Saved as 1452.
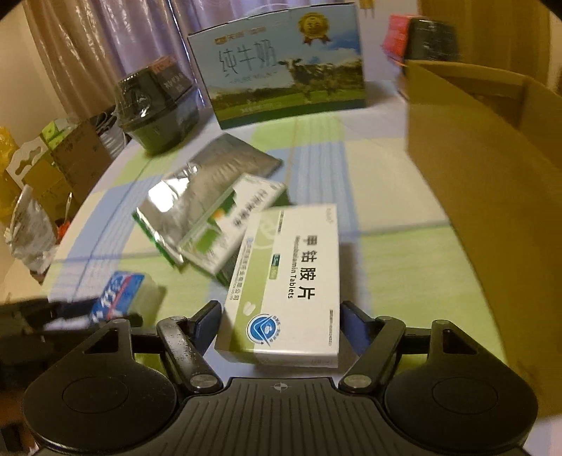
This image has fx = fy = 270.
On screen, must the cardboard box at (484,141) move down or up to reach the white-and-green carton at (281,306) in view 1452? down
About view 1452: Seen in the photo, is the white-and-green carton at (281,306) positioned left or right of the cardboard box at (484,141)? left
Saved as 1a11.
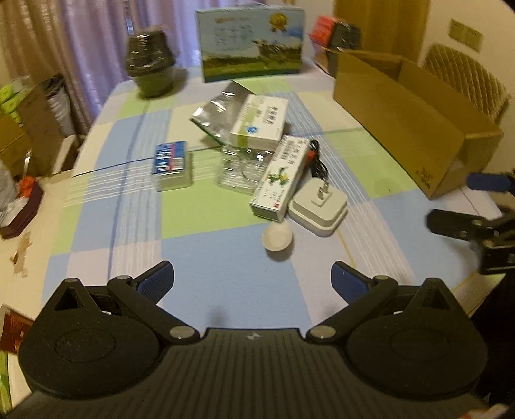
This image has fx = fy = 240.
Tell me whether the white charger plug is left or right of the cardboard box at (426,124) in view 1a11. left
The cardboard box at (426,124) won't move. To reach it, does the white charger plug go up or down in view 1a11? up
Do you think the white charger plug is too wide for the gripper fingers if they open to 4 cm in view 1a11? yes
